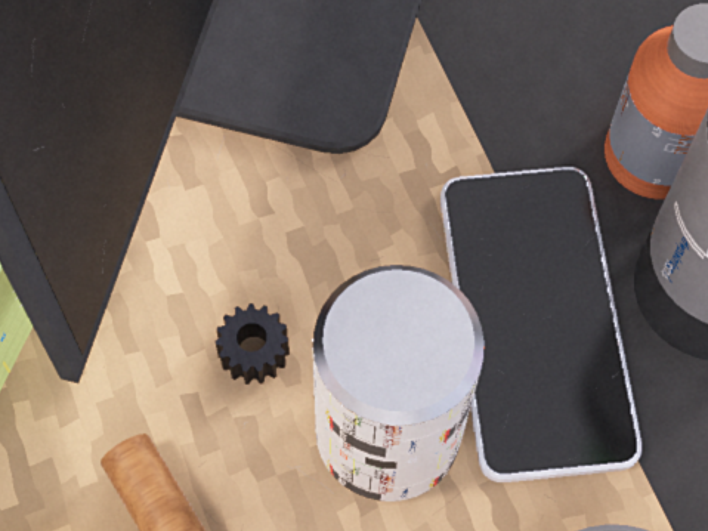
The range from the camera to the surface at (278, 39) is 74.0 cm.
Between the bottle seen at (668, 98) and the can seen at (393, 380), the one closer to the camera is the can.
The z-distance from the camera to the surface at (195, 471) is 65.9 cm.
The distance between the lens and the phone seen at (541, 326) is 68.1 cm.
